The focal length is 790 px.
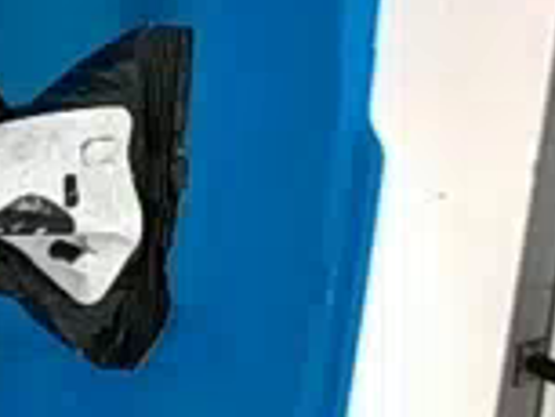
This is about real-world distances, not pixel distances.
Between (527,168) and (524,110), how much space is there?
3.2 cm

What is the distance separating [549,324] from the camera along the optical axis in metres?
1.77

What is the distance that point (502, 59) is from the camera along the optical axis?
0.39 metres

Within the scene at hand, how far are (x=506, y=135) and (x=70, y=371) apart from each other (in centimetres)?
24.3

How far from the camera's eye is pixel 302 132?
25.9cm

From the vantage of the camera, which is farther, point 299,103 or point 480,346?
point 480,346

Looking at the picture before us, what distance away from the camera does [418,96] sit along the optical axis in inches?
14.11

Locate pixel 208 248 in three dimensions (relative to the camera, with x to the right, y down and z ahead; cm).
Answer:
(-2.6, 1.5, 29.6)

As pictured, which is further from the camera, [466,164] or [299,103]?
[466,164]

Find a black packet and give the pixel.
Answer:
(150, 201)

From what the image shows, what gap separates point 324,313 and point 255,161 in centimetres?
5.8

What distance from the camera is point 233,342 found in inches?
11.38

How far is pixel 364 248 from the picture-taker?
25.6 centimetres

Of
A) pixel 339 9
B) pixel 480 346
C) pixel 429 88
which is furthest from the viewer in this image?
pixel 480 346

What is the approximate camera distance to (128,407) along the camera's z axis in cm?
26.5

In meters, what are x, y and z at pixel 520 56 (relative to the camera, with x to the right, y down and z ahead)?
(0.120, -0.075, 0.392)

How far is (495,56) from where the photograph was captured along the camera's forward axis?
0.38 m

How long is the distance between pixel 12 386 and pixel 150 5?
0.461 ft
